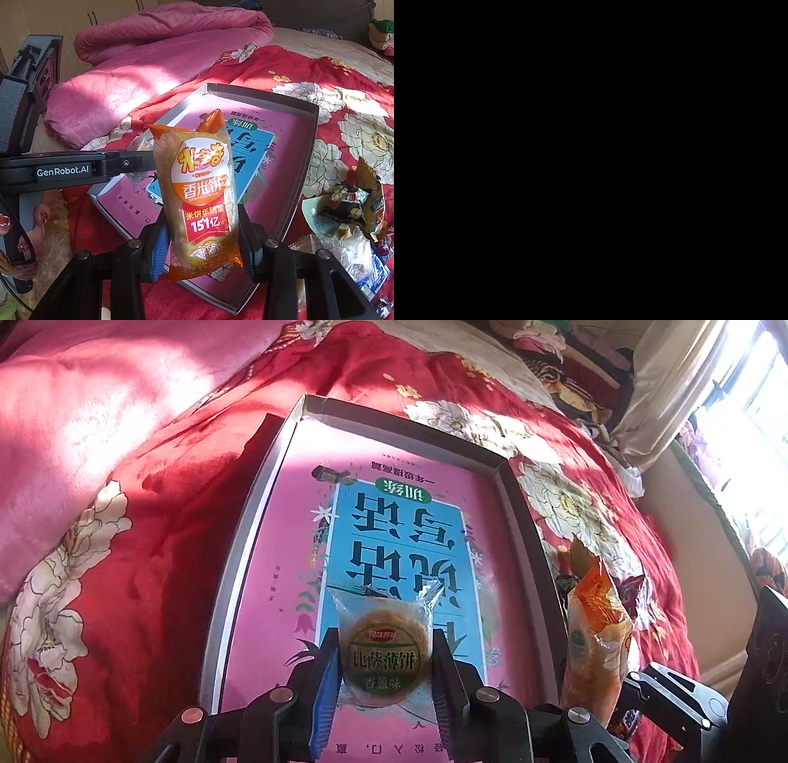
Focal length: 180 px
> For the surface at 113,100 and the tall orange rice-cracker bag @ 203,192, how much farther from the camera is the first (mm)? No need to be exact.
261 millimetres
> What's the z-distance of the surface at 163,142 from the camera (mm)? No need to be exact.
92 millimetres
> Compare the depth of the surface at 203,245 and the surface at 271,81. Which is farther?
the surface at 271,81
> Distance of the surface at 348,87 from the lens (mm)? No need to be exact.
316 millimetres
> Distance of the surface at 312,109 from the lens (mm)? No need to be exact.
242 millimetres
